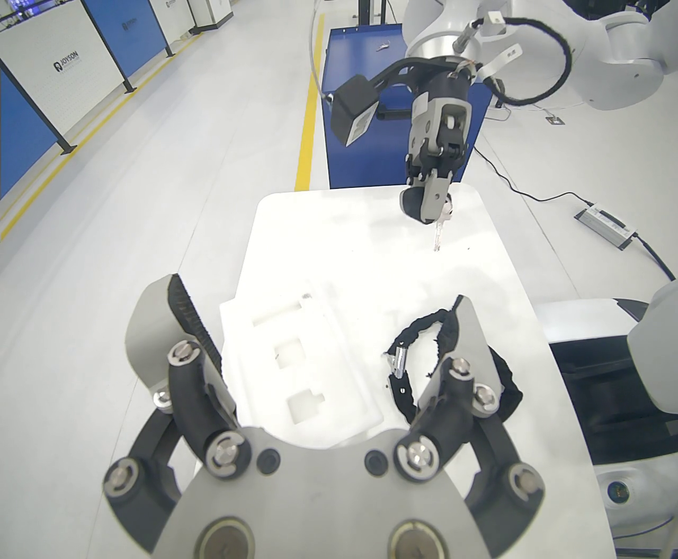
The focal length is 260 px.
I'd like to know which is nearer the camera: the surface at column 246, row 309 or the surface at column 465, row 133.
=> The surface at column 465, row 133
hey which is further back, the surface at column 314, row 336 or the surface at column 195, row 405
=> The surface at column 314, row 336
Taking depth into account, what's the distance between the surface at column 465, row 133 and the surface at column 273, row 449 in inches?
=> Approximately 12.1 inches
depth of the surface at column 368, row 242
(Unit: inches)
=> Approximately 23.7 inches
Is the separation between the surface at column 273, row 449 and the camera under 2 inches? Reply YES or NO.
=> NO
i need the depth for the surface at column 181, row 31
(Unit: inches)
=> Approximately 163.6 inches
distance the surface at column 368, row 242 and the surface at column 246, row 309
(Unit: inches)
=> Approximately 12.4 inches
